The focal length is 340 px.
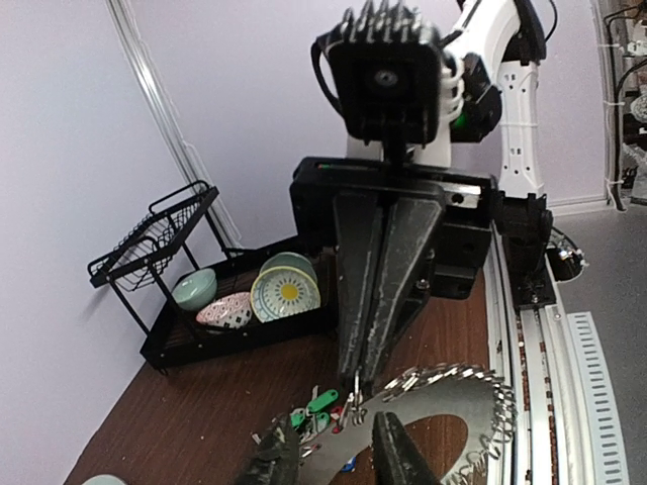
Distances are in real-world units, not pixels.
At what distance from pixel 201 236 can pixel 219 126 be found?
0.312m

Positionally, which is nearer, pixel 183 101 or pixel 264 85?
pixel 264 85

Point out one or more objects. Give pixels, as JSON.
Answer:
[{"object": "keyring", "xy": [357, 414]}]

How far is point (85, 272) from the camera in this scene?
577mm

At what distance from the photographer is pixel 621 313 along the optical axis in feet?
1.193

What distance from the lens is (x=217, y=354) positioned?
575 millimetres

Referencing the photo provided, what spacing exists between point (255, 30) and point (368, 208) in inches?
27.37

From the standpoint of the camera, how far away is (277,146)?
780mm

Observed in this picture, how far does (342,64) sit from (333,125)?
65.8cm

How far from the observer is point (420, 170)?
0.150 meters

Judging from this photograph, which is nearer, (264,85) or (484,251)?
(484,251)

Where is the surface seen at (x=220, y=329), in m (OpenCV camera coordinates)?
(-0.194, 0.134, 0.554)

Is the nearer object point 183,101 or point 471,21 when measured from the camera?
point 471,21

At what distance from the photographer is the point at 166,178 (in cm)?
81.5

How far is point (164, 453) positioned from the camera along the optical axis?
44.1cm

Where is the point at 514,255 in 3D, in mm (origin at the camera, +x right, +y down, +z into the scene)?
(292, 5, 498)

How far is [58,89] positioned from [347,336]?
823 mm

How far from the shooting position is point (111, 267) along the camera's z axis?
55.3 centimetres
